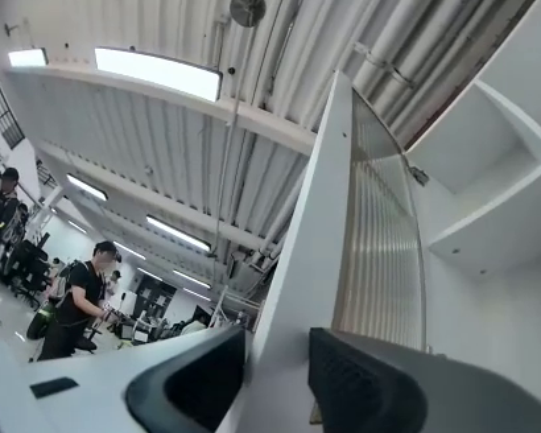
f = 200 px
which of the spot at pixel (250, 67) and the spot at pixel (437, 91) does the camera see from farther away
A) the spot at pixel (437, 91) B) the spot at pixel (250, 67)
B) the spot at pixel (250, 67)
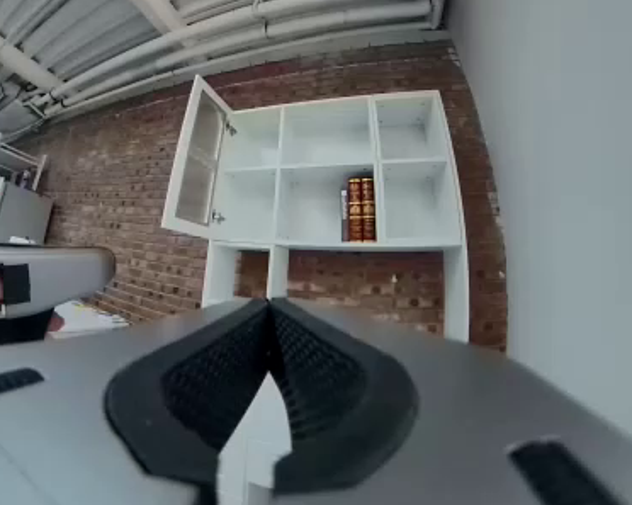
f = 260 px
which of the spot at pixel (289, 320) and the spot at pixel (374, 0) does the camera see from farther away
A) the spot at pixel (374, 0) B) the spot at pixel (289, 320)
A) the spot at pixel (374, 0)
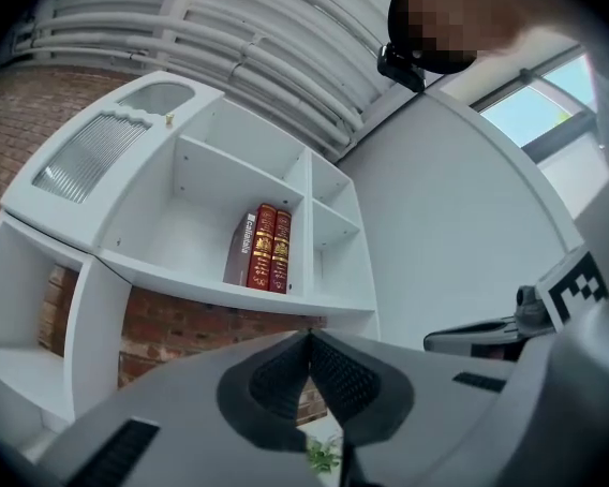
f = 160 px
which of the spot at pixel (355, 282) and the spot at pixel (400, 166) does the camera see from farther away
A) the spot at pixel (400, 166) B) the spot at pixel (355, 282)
A) the spot at pixel (400, 166)
